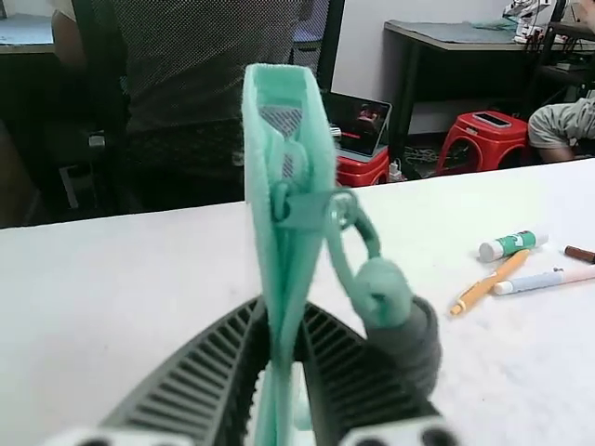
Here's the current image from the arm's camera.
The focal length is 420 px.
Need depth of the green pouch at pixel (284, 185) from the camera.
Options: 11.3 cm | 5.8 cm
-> 11.3 cm
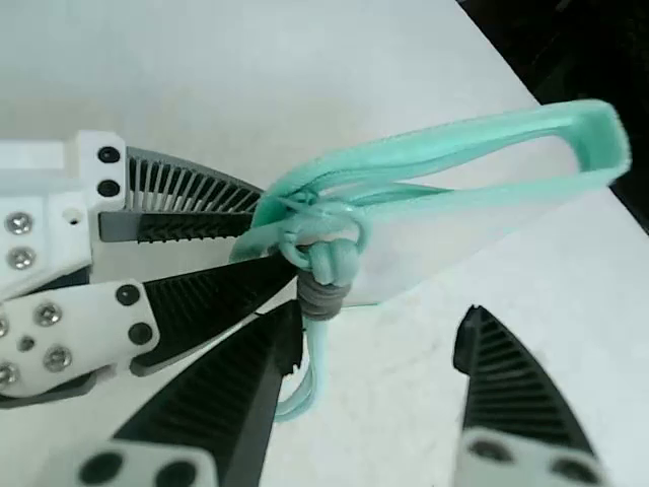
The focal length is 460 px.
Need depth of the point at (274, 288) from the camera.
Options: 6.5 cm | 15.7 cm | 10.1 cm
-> 15.7 cm
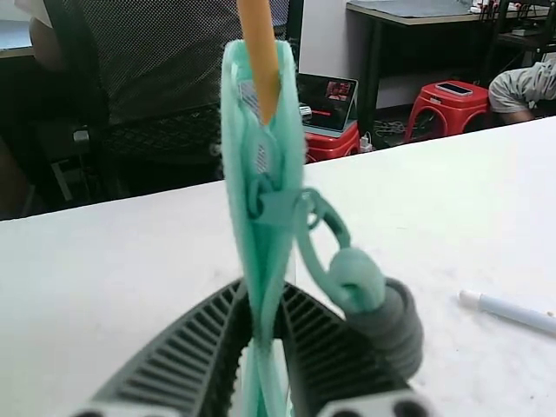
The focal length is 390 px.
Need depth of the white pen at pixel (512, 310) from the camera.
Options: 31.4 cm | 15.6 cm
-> 31.4 cm
